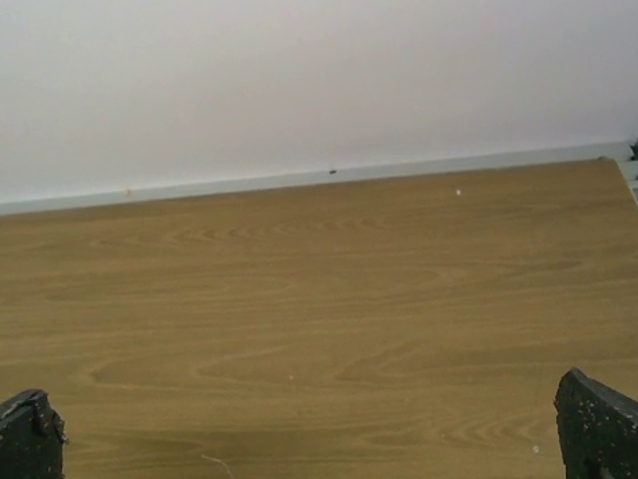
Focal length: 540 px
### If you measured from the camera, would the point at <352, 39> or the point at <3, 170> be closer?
the point at <352, 39>

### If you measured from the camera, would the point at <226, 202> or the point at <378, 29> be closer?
the point at <378, 29>

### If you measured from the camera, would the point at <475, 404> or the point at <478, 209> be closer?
the point at <475, 404>

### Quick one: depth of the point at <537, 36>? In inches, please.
20.8 in

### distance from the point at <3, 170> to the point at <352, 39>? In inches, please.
18.5 in

